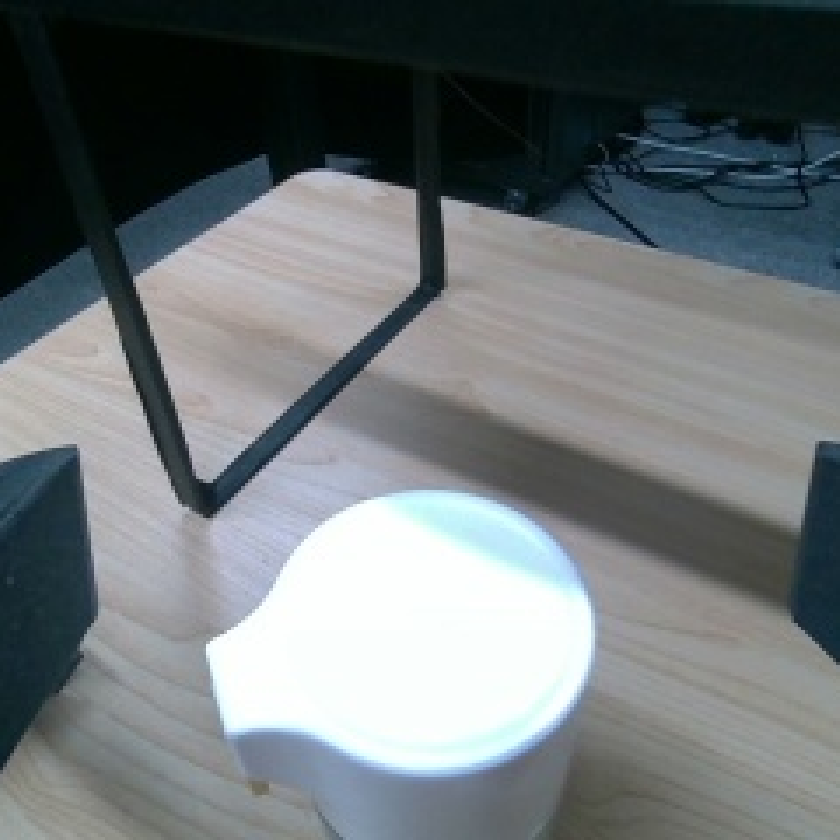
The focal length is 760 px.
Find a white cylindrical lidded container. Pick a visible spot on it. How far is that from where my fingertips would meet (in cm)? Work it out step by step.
Where the fingertips would meet: pixel (430, 464), depth ≈ 11.2 cm
White cylindrical lidded container: pixel (411, 659), depth ≈ 12.7 cm
Forward = object depth - fingertip depth = 12.7 - 11.2 = 1.5 cm
Right of the fingertips ≈ -0.2 cm
Down from the fingertips ≈ 3.3 cm
Total distance = √(forward² + right² + down²) = √(1.5² + (-0.2)² + 3.3²) = 3.6 cm
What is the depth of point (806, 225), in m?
1.588
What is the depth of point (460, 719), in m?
0.120
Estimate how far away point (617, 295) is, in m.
0.419
